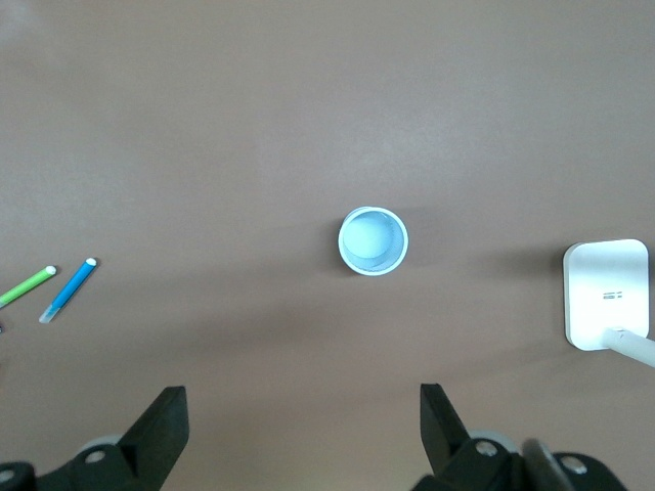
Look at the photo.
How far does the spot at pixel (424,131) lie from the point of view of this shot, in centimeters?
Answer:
~59.0 centimeters
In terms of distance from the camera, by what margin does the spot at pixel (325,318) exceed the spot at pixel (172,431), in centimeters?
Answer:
~49.2 centimeters
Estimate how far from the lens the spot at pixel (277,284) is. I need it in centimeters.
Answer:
~62.2 centimeters
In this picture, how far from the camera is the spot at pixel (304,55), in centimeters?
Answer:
~58.1 centimeters
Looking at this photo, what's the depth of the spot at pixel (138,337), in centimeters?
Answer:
~63.6 centimeters
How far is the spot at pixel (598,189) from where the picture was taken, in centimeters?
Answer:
~59.5 centimeters
